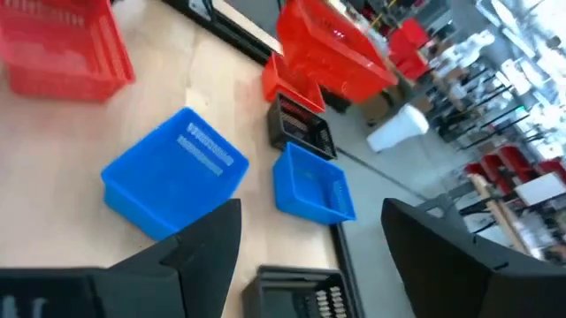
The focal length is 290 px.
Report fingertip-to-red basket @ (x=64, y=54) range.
39.7 cm
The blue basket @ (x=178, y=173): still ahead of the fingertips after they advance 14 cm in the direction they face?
yes
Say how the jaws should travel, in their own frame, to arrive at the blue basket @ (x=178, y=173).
15.0 cm to the left, 9.0 cm down and 24.5 cm forward
